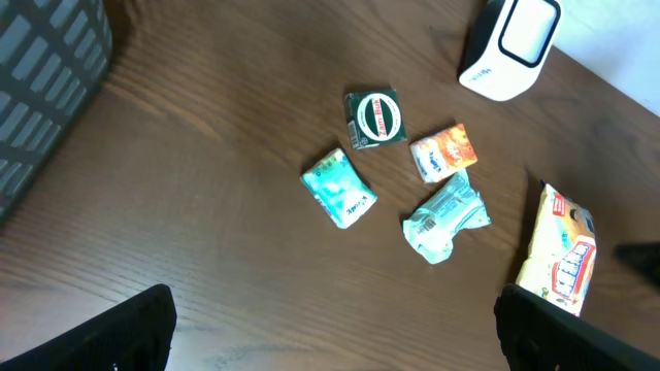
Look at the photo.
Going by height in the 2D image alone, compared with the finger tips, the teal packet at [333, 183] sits higher.
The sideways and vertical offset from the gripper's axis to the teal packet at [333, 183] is 2 millimetres to the right and 82 millimetres down.
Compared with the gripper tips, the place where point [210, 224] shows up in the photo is higher.
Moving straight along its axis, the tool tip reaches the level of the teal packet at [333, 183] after 250 millimetres.
